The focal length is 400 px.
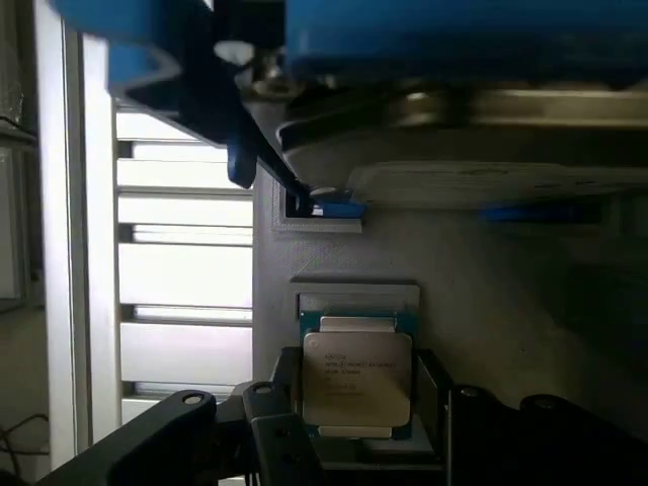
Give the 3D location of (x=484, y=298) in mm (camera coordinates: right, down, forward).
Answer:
(74, 23, 183)

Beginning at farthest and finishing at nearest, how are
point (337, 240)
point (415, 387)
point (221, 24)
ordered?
point (337, 240) > point (415, 387) > point (221, 24)

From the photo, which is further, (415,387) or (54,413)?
(54,413)

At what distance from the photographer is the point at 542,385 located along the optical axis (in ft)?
0.609

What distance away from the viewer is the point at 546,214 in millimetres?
155

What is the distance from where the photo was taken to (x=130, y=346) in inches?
7.79

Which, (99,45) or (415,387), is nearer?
(415,387)

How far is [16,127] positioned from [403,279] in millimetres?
435

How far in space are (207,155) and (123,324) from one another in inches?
3.69

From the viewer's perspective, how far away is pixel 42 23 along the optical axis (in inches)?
7.18

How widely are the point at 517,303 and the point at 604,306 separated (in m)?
0.034

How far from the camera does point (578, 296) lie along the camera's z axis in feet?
0.583

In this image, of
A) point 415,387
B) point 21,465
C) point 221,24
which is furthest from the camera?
point 21,465

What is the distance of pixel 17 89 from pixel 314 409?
1104 mm

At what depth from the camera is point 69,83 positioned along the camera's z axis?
18.7cm

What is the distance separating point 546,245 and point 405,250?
0.064 metres

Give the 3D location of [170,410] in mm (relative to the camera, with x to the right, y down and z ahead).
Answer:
(-35, 38, 92)

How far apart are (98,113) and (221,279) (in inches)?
3.86

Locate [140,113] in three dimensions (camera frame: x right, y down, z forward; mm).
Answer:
(-87, -63, 188)

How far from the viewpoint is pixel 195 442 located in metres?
0.092

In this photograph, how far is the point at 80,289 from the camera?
0.655ft

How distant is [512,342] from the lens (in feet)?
0.605

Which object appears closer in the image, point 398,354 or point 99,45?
point 398,354
